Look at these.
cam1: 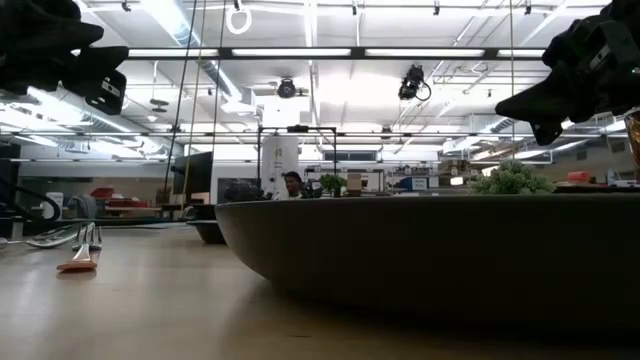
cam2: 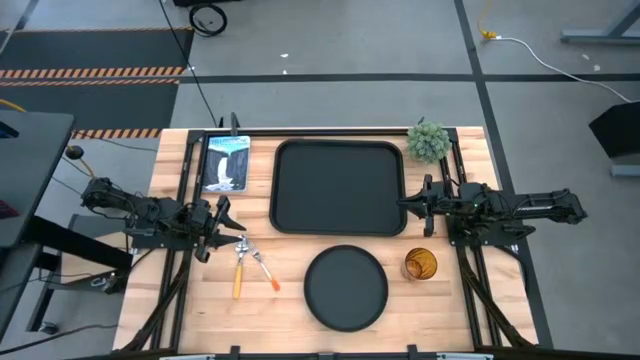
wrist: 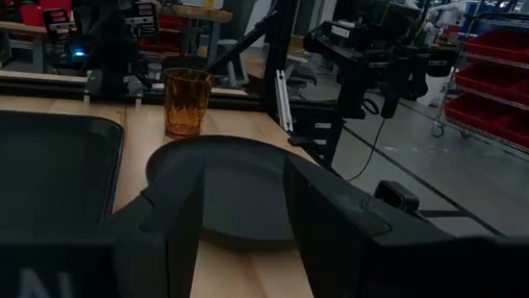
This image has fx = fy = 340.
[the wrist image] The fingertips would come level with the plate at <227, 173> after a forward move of 34.3 centimetres.
